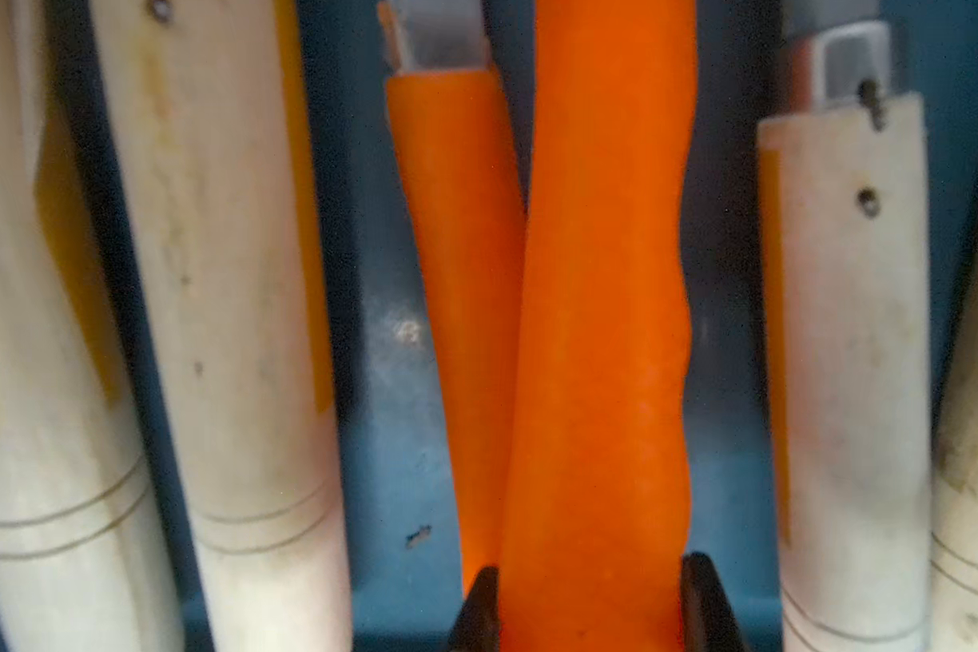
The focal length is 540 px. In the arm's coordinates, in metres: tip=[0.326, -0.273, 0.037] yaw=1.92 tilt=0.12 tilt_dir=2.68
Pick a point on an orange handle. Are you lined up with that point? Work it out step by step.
Orange handle: pixel (449, 115)
Where the gripper would land: (563, 610)
Error right in the picture ≈ -0.014 m
Error up in the picture ≈ 0.078 m
Picture right, in the arm's axes = (cos(yaw), sin(yaw)) = (cos(1.92), sin(1.92)) = (-0.342, 0.940)
Picture up, in the arm's axes = (-sin(yaw), cos(yaw)) = (-0.940, -0.342)
Move = error right × picture right + error up × picture up = -0.014 × (-0.342, 0.940) + 0.078 × (-0.940, -0.342) = (-0.069, -0.040) m
Target = tip + move = (0.326, -0.273) + (-0.069, -0.040) = (0.257, -0.313) m
Length of the move = √((-0.069)² + (-0.040)²) = 0.080 m
Lined up (within 0.02 m)? 0.080 ≥ 0.02, so no
